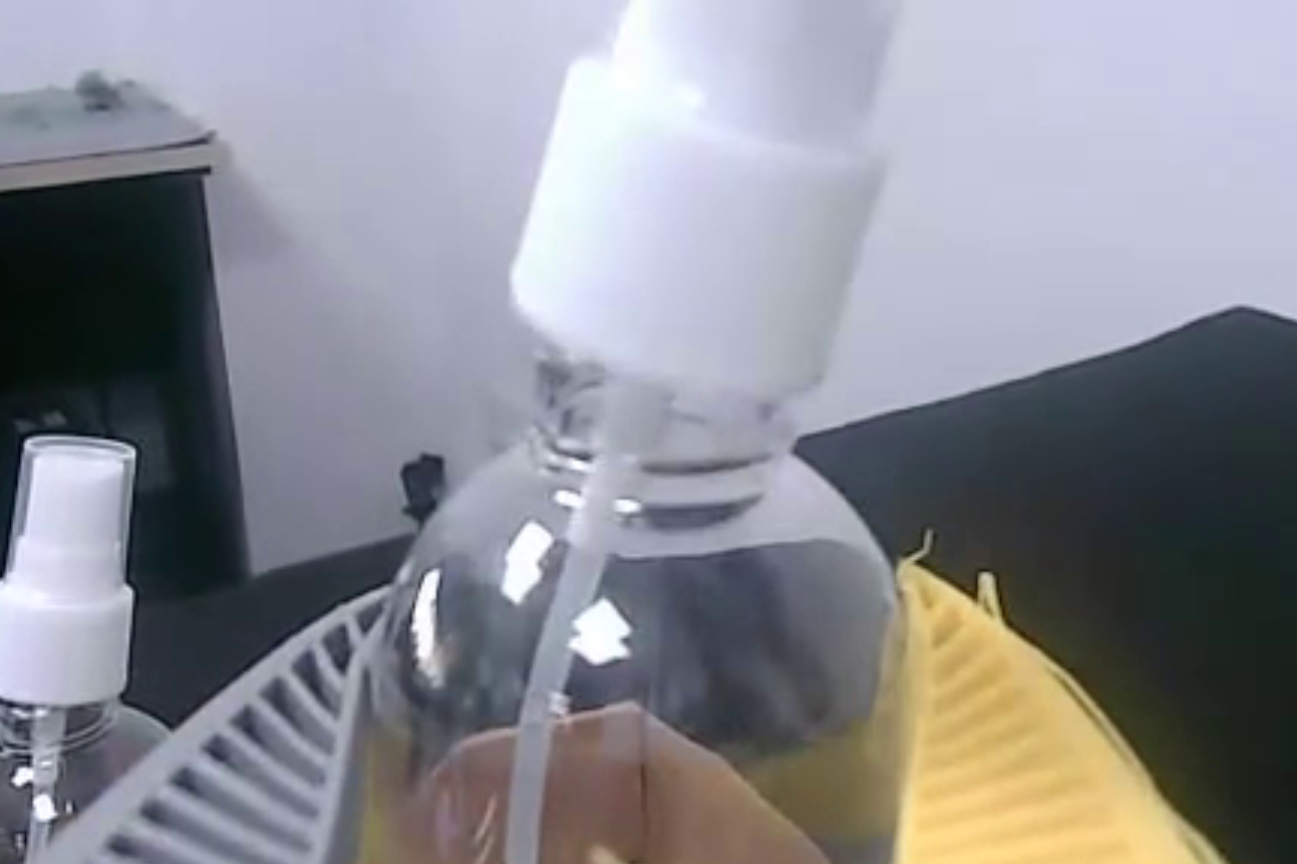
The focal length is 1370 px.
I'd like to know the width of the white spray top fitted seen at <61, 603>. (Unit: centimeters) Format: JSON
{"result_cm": 1.9}
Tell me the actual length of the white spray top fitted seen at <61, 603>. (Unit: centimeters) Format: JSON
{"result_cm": 4.5}
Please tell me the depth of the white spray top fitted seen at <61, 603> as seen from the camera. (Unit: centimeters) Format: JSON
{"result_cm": 23.1}
